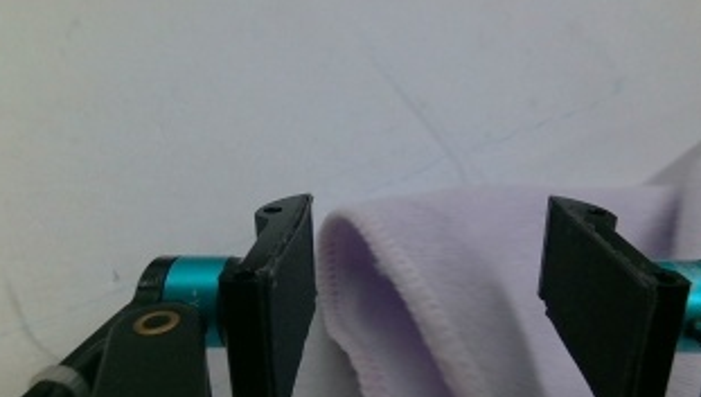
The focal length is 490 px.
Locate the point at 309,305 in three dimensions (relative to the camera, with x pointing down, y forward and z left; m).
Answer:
(0.021, 0.095, 0.008)

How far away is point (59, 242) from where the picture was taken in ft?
0.451

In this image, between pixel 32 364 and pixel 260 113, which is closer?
pixel 32 364

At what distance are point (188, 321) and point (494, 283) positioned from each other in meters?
0.092

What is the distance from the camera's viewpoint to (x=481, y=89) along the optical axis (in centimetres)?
21.9

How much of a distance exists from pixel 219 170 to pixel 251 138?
18mm

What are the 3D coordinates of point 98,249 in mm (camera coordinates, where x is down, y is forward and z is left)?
(14, 138, 69)

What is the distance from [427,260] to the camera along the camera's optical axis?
0.395 ft

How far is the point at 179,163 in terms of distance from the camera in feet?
0.530

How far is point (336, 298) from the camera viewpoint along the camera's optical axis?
0.120 metres

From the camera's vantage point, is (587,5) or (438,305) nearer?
(438,305)

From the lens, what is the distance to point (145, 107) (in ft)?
0.568

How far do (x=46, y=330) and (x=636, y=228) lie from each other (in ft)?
0.642

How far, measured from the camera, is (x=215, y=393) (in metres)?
0.100

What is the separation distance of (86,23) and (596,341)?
202 millimetres

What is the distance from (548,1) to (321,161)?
20.0 cm

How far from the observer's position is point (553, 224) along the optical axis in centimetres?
9.8

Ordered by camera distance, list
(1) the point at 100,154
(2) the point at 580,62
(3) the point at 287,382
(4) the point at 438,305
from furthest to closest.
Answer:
(2) the point at 580,62 → (1) the point at 100,154 → (4) the point at 438,305 → (3) the point at 287,382

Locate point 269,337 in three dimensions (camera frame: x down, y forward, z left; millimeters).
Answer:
(20, 72, 12)

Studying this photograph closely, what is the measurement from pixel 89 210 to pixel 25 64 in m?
0.067

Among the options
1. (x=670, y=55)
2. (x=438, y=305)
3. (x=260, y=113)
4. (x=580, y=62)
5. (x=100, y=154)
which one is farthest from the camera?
(x=670, y=55)

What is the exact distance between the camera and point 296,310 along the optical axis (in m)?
0.085

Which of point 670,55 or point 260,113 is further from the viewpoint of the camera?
point 670,55
